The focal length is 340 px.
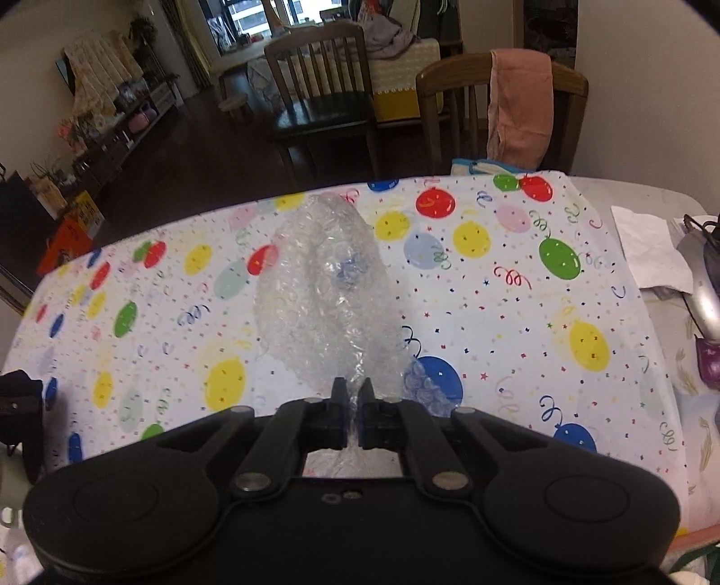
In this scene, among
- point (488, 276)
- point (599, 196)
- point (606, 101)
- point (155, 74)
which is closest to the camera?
point (488, 276)

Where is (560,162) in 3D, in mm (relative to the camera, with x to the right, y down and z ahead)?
(545, -381, 707)

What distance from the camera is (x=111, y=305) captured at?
36.5 centimetres

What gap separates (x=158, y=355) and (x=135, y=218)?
214.7 cm

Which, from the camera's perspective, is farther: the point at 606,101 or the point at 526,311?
the point at 606,101

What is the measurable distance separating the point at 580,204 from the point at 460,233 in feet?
0.495

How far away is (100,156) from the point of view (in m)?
2.052

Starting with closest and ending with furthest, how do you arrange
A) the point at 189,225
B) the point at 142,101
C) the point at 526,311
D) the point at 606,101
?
1. the point at 526,311
2. the point at 189,225
3. the point at 606,101
4. the point at 142,101

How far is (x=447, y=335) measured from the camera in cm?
25.7

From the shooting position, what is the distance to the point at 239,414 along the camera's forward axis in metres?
0.094

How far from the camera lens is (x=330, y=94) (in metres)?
1.305

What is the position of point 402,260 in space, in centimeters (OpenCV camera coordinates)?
(4.4, -4.2, 30.5)

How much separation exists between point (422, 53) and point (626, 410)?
1587 mm

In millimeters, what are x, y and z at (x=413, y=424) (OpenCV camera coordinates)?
(17, 33, 89)

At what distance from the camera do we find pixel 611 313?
0.232 m

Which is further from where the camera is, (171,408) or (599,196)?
(599,196)

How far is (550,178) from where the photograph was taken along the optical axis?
1.071 ft

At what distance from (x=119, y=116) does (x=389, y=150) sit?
9.331 ft

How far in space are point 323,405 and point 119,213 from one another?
2.714m

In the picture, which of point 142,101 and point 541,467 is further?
point 142,101

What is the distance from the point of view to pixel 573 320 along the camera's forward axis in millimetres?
239

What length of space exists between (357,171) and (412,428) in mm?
1570

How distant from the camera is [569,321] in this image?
0.783ft
